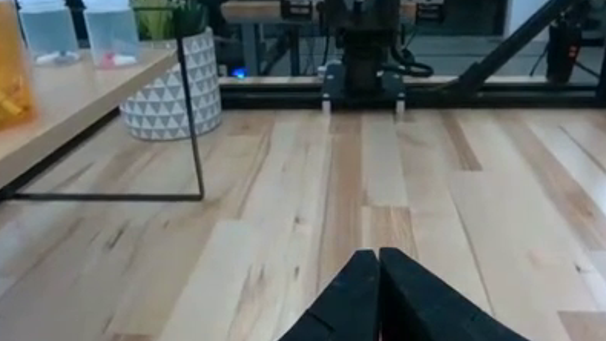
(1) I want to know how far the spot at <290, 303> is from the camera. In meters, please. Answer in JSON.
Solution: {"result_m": 0.348}
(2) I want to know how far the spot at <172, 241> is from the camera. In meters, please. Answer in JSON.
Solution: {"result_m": 0.428}
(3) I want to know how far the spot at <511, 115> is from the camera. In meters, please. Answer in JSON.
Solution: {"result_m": 0.694}
